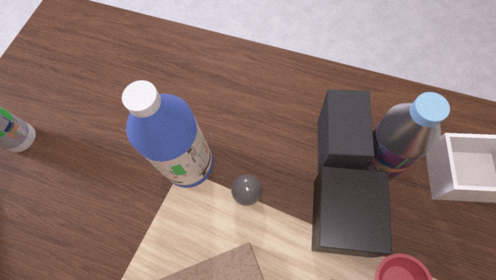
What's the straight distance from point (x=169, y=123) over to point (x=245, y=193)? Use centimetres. 14.0 centimeters
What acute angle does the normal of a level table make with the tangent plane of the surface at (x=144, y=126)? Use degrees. 30°
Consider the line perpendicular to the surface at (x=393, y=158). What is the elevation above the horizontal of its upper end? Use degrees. 0°
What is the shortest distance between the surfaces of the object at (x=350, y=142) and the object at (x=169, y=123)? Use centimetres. 14.2 centimeters
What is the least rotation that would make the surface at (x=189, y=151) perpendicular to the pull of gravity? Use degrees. 90°
